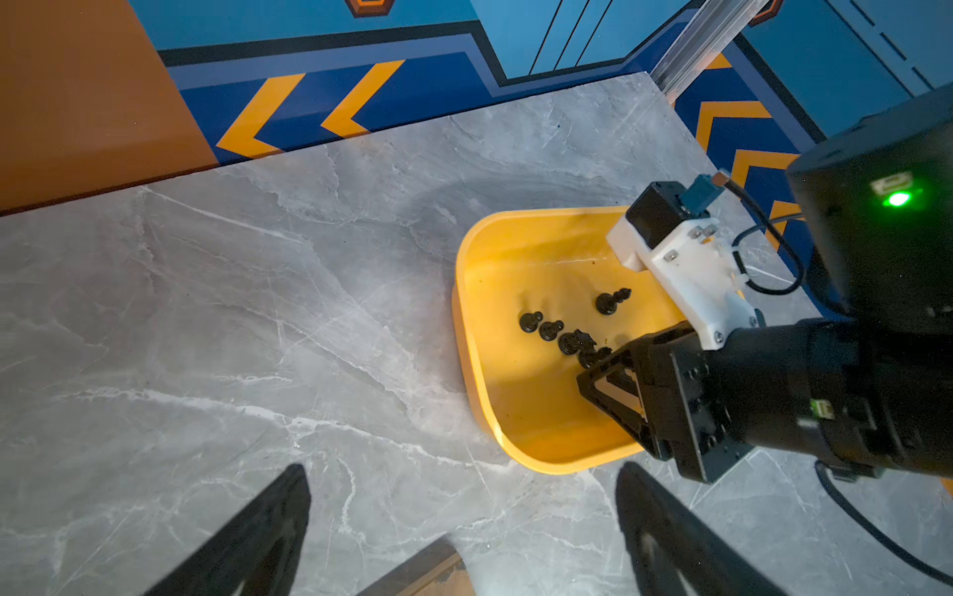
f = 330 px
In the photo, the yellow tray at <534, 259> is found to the right of the gripper.
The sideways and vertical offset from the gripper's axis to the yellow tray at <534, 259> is 6.6 cm right and 2.3 cm down.
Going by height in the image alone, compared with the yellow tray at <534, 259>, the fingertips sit lower.
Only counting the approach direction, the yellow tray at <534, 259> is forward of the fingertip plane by 22.0 cm.
